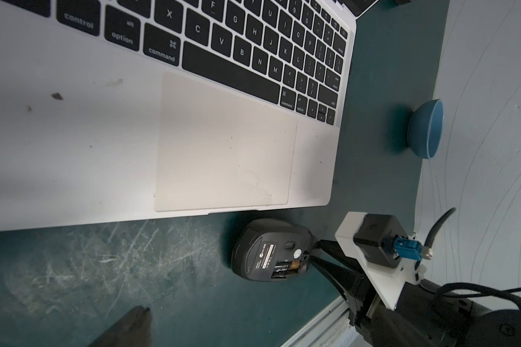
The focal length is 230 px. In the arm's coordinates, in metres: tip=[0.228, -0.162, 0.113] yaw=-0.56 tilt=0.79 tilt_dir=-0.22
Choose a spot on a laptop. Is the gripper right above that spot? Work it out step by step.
Laptop: pixel (122, 105)
Going straight down, the gripper lands at: (163, 240)
Offset right in the picture ≈ -0.018 m
Offset up in the picture ≈ 0.087 m
Picture right, in the arm's axes = (cos(yaw), sin(yaw)) = (cos(-0.56), sin(-0.56)) = (0.847, -0.531)
Picture up, in the arm's axes = (-sin(yaw), cos(yaw)) = (0.531, 0.847)
Move = offset right * picture right + offset up * picture up = -0.018 * (0.847, -0.531) + 0.087 * (0.531, 0.847) = (0.031, 0.083) m
Goal = tip + move = (0.228, -0.162) + (0.031, 0.083) = (0.259, -0.079) m
Distance to move = sqrt(0.031^2 + 0.083^2) = 0.089 m
Lined up (within 0.02 m)? 0.089 >= 0.02, so no
